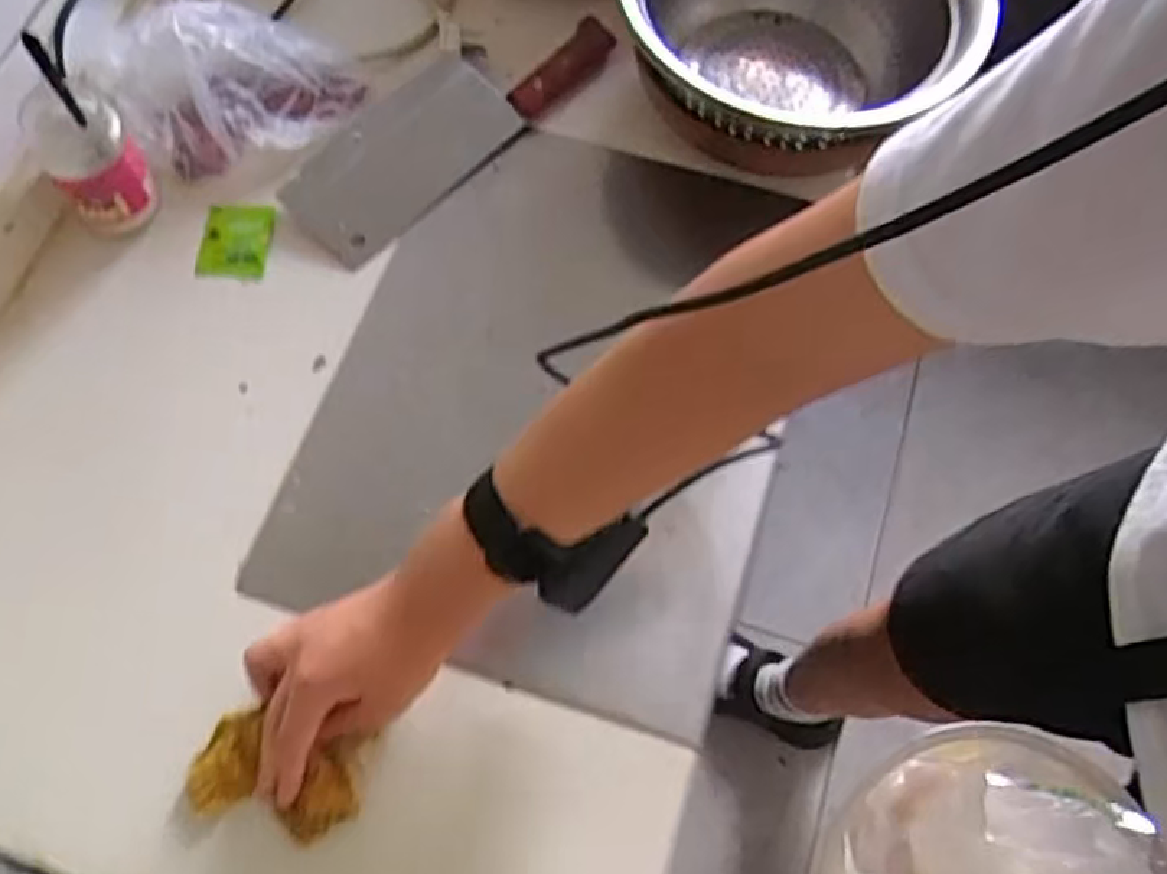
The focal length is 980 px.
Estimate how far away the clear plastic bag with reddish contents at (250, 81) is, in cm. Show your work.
Edge pixels: (106, 90), (364, 90)
Real size: about 18.5 cm
Size in the image = 364 - 106 = 258 px
Depth = focal length * real size / size in the image = 980 * 18.5 / 258 = 70.3 cm
